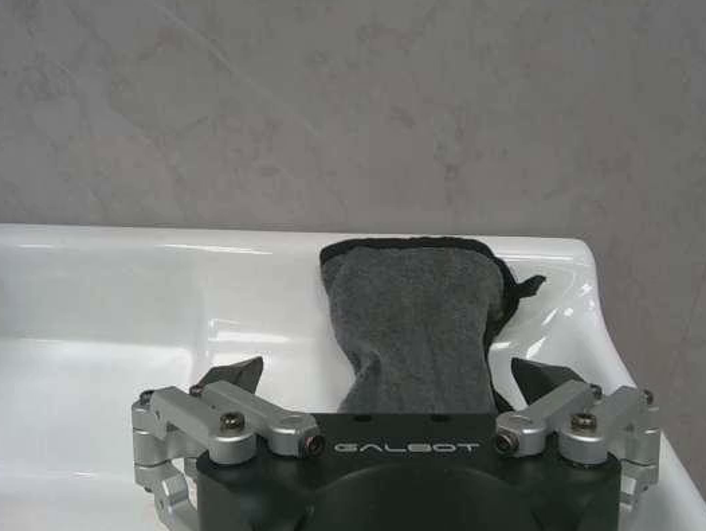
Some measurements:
(1) Of the washbasin at (74, 311) and the towel at (414, 324), which lies nearer to the camera?
Solution: the towel
(2) Is the spot at pixel (118, 243) more than 500 millimetres from where the picture was taken? (yes/no)
Solution: no
(3) How far does the camera sit from the spot at pixel (75, 480)? Use millimetres. Roughly is fine. Don't use digits.
Solution: two hundred fifty-six millimetres
(4) How far off is the spot at pixel (106, 171) from whoever took this picture? Use millimetres. Roughly is fine. Don't use digits.
Solution: three hundred five millimetres
(5) How much distance separates the camera from the spot at pixel (477, 287)? Use millimetres. Roughly is fine. Don't use digits.
Solution: two hundred forty-eight millimetres
(6) What is the distance between the camera and the spot at pixel (355, 140)? Use millimetres. Roughly is fine. Don't use digits.
Solution: two hundred eighty-eight millimetres
(7) What's the distance from my viewpoint to the spot at pixel (565, 325)? Use millimetres. Roughly is fine. Don't use digits.
Solution: two hundred seventy-three millimetres
(8) camera to the spot at pixel (356, 28) distance pls
Use millimetres. Roughly is fine. Don't use digits.
Solution: two hundred sixty millimetres
